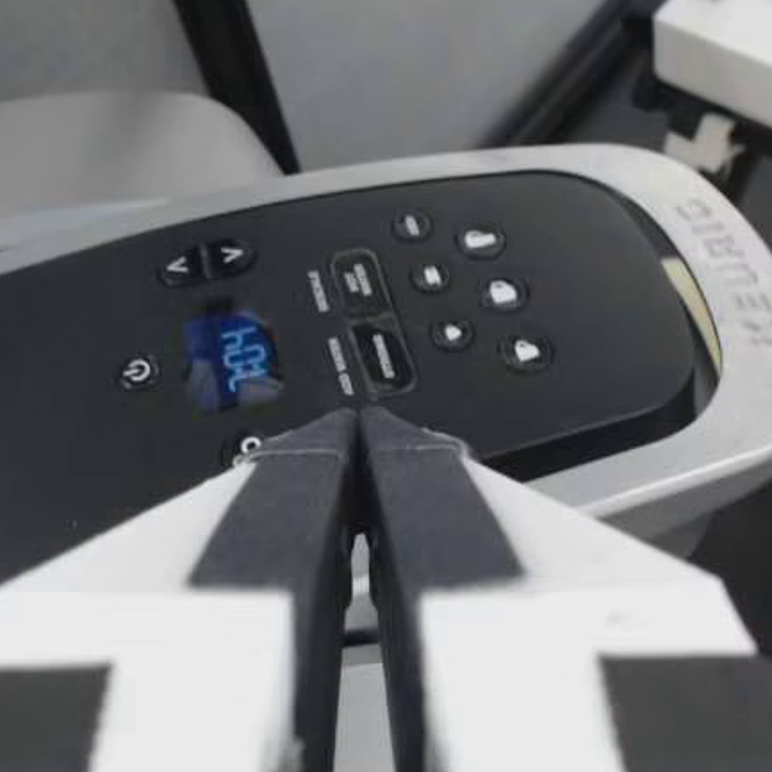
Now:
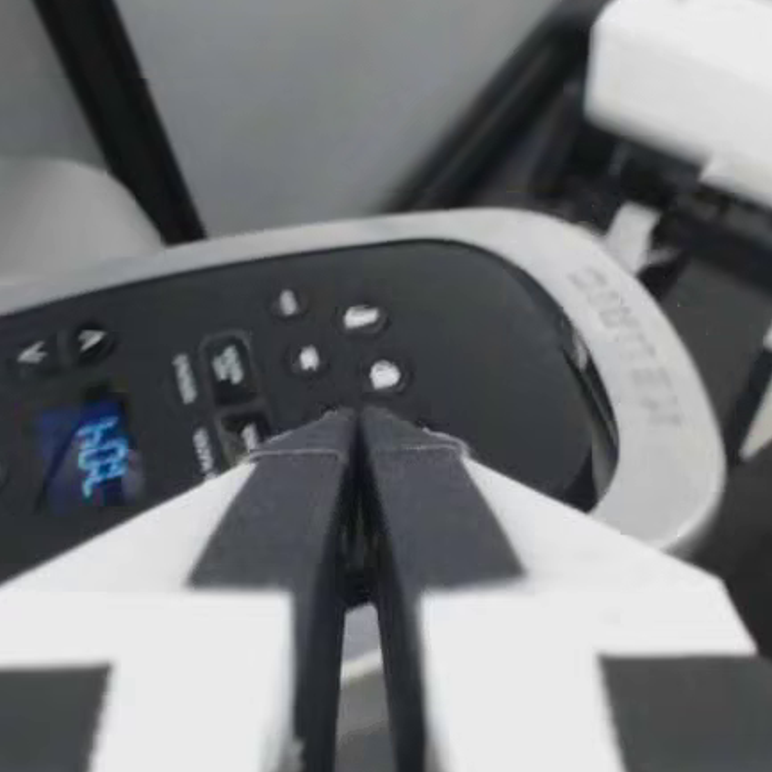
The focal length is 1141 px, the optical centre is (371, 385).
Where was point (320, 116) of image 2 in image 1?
[410, 64]
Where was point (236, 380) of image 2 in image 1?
[366, 293]
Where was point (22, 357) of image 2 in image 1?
[170, 268]
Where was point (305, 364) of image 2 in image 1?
[430, 281]
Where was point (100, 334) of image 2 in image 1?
[240, 249]
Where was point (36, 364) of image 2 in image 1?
[183, 274]
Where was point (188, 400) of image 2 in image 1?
[322, 309]
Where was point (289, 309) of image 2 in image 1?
[413, 231]
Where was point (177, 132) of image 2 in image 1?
[277, 75]
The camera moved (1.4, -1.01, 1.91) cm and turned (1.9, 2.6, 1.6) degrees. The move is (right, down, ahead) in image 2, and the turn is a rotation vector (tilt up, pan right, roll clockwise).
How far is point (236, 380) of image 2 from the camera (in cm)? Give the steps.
In image 1: (366, 293)
Lens distortion: small
Corrected for the turn = (366, 293) rotated by (-1.9, -2.6, -1.6) degrees = (312, 332)
Disparity in x = 312 - 236 = 76 px
Pixels from centre = 312 - 371 = -59 px
Depth = (focal length · move right - pixels from centre · move ahead) / disparity = (1141 · 1.4 - (-59) · 1.91) / 76 = (1597.4 - (-112.69)) / 76 = 1710.09 / 76 = 22.5 cm
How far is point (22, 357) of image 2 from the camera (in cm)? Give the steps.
In image 1: (170, 268)
Lens distortion: small
Corrected for the turn = (170, 268) rotated by (-1.9, -2.6, -1.6) degrees = (114, 312)
Disparity in x = 114 - 22 = 92 px
Pixels from centre = 114 - 371 = -257 px
Depth = (focal length · move right - pixels from centre · move ahead) / disparity = (1141 · 1.4 - (-257) · 1.91) / 92 = (1597.4 - (-490.87)) / 92 = 2088.27 / 92 = 22.7 cm
